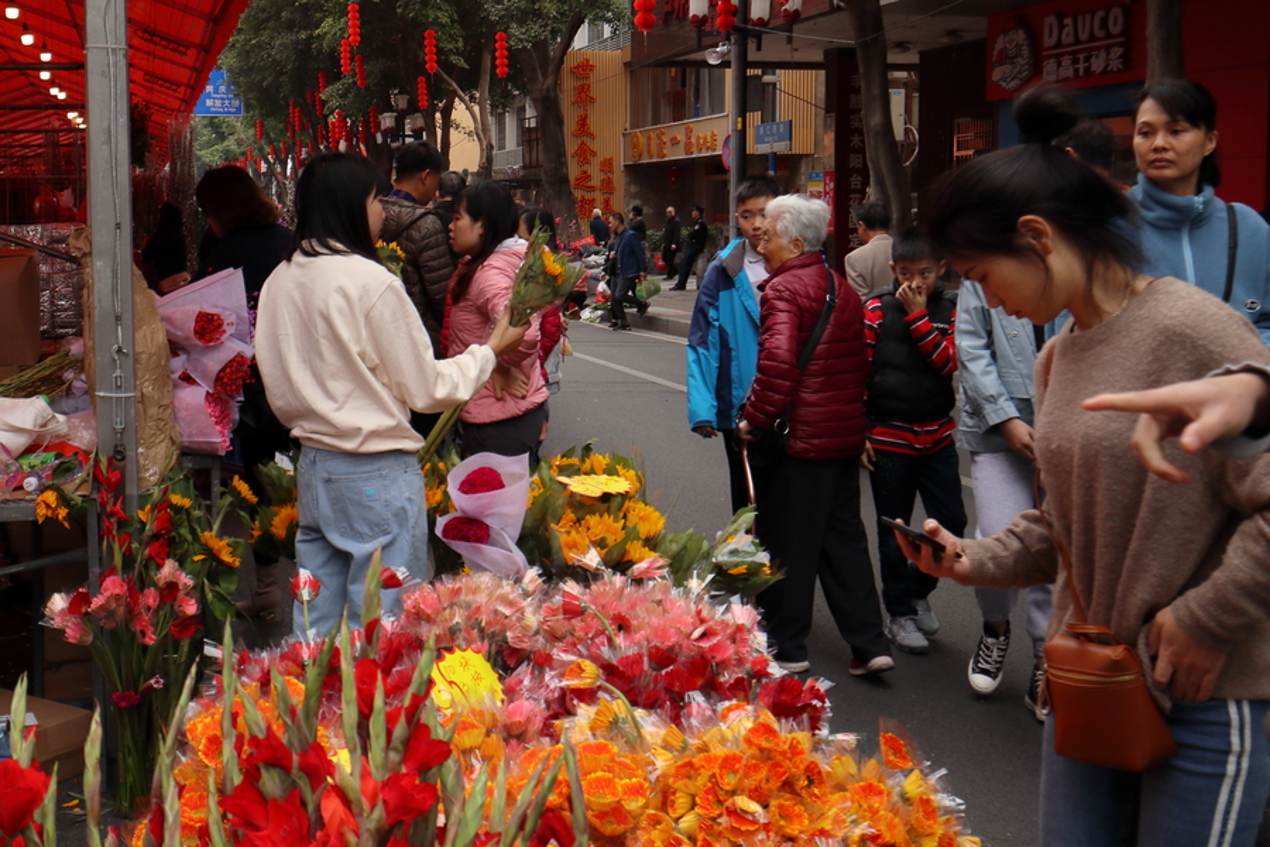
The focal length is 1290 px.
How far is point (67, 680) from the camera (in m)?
4.027
